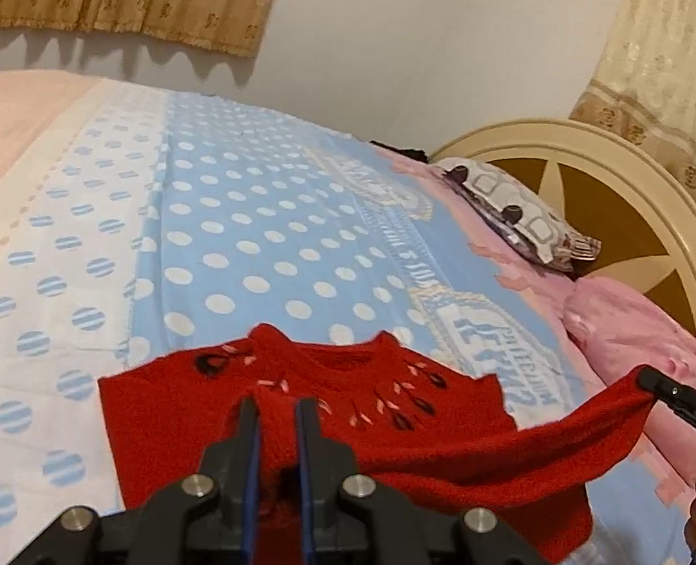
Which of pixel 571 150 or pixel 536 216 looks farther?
pixel 571 150

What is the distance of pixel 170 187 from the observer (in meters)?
0.522

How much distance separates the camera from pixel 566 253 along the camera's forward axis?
43.71 inches

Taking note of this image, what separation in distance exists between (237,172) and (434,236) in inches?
17.09

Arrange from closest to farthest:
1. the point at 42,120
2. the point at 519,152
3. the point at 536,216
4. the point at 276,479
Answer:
1. the point at 276,479
2. the point at 42,120
3. the point at 536,216
4. the point at 519,152

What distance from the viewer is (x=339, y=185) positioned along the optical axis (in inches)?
32.41

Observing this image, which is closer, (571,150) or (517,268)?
(517,268)

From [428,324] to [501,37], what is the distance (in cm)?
182.0

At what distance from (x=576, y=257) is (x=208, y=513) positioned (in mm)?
1361

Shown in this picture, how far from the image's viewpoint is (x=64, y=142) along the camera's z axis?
498 mm

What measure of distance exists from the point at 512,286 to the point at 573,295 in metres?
0.153

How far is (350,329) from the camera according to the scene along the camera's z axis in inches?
17.64

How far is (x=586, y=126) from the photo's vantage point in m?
1.214

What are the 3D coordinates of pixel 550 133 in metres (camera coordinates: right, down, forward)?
(0.837, -0.600, 1.359)

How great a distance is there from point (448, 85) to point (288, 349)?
2030 millimetres

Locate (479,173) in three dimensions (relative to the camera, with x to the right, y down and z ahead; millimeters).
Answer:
(471, -381, 1290)

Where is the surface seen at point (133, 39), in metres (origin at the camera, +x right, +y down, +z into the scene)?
(-0.970, -1.224, 1.436)

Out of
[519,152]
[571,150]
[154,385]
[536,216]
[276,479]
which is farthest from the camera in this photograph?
[519,152]

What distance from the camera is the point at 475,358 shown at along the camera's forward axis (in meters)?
0.531

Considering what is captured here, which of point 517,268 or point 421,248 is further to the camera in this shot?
point 517,268

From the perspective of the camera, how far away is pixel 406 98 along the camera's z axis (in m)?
2.194

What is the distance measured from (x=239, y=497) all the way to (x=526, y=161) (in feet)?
5.510

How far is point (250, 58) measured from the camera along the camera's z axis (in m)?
1.745
